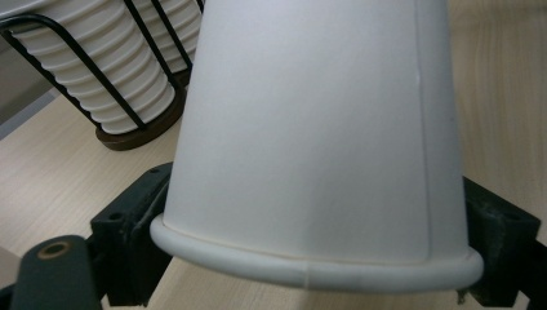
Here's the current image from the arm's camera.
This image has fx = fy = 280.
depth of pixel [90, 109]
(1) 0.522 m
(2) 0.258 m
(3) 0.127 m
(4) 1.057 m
(2)
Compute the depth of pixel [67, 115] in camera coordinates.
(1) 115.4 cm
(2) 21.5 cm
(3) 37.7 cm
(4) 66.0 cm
(3)
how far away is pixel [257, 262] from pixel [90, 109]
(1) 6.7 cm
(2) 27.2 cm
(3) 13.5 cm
(2)
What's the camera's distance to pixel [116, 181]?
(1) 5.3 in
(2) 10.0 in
(2)
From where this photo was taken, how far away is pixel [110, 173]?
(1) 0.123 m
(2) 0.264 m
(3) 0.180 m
(2)
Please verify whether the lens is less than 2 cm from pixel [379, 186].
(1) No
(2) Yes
(1)
